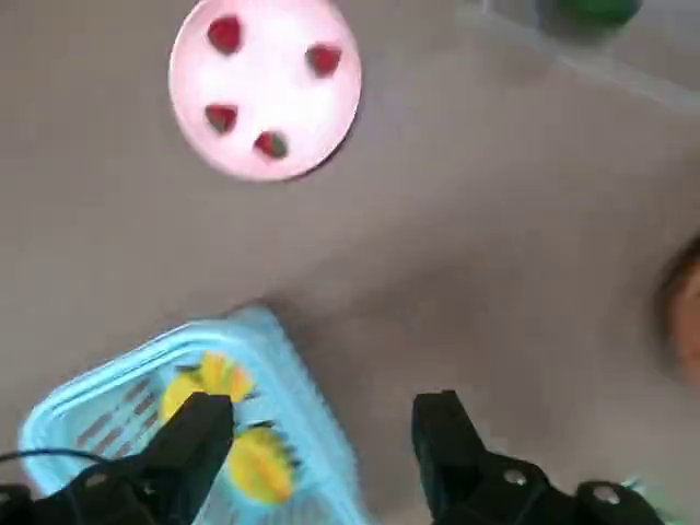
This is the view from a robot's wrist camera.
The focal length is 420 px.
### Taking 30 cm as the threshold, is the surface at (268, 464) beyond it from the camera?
Yes

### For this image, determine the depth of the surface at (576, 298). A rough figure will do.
About 52 cm

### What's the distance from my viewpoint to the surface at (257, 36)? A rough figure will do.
About 44 cm

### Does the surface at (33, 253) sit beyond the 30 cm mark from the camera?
Yes

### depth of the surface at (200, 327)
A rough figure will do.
About 34 cm

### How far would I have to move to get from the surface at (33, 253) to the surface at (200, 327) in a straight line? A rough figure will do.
About 32 cm

